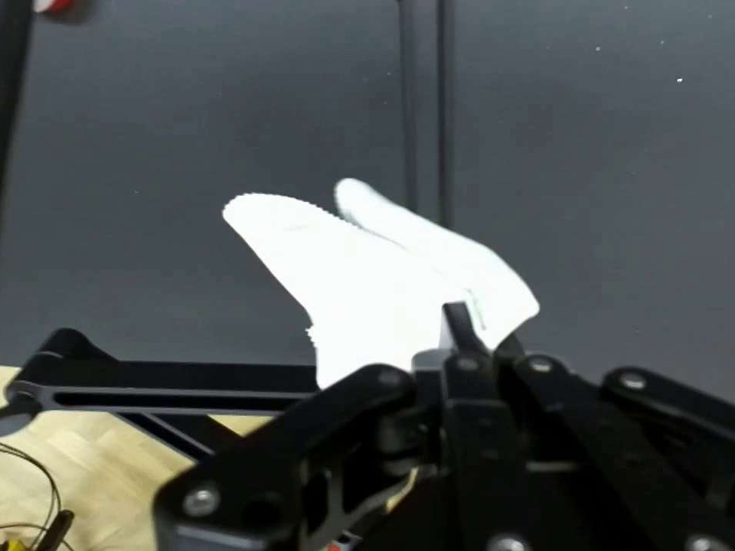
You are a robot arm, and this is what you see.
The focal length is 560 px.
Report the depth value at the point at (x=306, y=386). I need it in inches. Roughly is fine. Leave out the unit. 11
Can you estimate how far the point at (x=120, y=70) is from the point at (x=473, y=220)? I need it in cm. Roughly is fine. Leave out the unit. 30
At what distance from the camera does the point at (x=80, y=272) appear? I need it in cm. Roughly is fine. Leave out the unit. 50
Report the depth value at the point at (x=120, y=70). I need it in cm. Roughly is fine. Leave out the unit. 42
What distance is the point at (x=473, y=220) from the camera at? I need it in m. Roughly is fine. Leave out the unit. 0.47
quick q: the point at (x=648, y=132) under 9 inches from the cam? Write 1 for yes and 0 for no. 0
